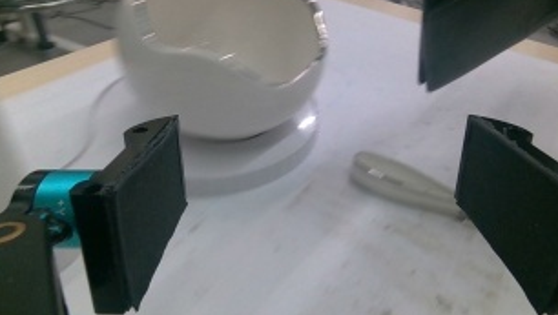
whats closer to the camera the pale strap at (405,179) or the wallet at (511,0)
the wallet
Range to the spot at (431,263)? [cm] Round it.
approx. 22 cm
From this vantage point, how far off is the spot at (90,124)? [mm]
approx. 278 mm
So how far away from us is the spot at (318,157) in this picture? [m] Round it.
approx. 0.28 m
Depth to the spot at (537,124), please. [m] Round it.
approx. 0.33 m
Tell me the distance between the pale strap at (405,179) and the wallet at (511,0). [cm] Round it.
approx. 12 cm
